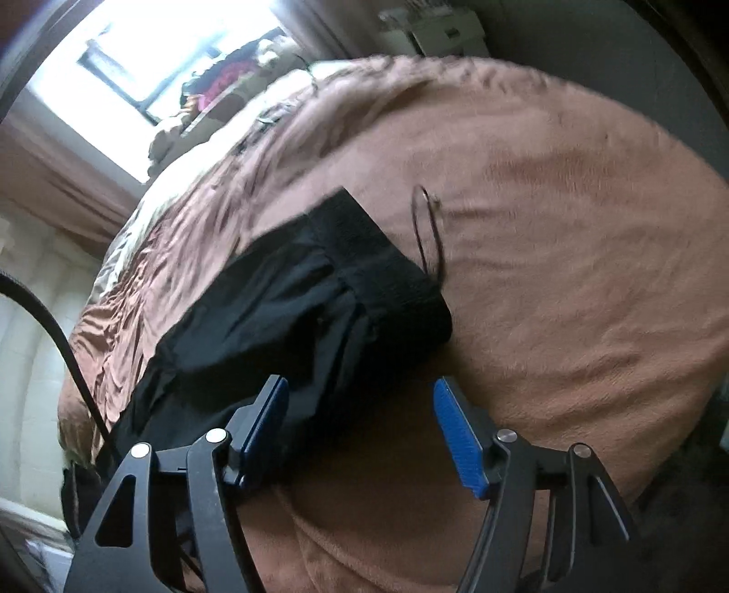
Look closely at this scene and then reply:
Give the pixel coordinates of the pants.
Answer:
[283,292]

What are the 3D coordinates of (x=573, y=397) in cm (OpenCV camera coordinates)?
(11.2, 4.5, 12.0)

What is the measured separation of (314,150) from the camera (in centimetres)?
37.3

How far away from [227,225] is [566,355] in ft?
1.56

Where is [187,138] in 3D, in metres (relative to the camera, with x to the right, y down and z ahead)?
(-0.791, -0.777, 0.917)

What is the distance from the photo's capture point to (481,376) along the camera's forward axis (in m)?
0.16

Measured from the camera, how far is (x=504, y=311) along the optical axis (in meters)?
0.16

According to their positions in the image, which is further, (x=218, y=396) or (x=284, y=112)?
(x=284, y=112)

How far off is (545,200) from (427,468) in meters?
0.20

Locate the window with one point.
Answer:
(151,59)

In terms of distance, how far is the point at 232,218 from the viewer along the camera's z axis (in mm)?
418

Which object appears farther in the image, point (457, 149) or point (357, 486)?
point (457, 149)

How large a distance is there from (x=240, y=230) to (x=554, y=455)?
43.9cm

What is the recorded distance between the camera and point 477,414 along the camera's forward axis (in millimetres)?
85

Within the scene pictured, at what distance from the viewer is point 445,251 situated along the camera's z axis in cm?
19.8

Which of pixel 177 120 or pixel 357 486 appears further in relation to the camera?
pixel 177 120

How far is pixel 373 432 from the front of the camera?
0.17 m

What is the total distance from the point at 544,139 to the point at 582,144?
0.126ft

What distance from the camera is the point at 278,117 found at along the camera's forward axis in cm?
56.2
